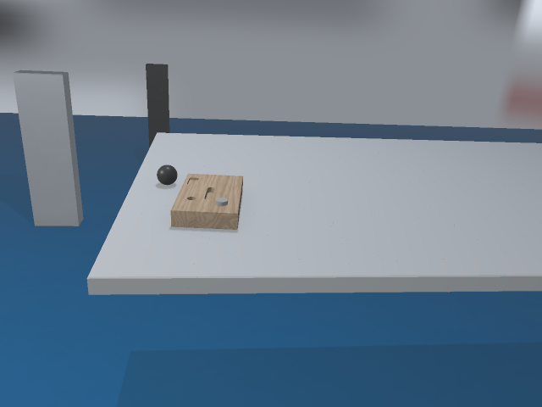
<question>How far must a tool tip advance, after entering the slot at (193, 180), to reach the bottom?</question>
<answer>roughly 0.5cm</answer>
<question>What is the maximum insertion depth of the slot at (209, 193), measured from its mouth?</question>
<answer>roughly 1.0cm</answer>
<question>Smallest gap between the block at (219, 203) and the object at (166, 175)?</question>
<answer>roughly 2.6cm</answer>
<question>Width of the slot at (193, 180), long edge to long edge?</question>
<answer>roughly 1.9cm</answer>
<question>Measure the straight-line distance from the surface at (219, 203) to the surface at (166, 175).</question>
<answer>roughly 20.1cm</answer>
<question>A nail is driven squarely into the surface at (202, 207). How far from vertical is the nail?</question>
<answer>roughly 1 deg</answer>
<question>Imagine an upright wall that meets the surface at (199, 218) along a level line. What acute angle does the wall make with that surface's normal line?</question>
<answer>roughly 90 deg</answer>
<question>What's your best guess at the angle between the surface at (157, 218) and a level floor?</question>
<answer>roughly 0 deg</answer>
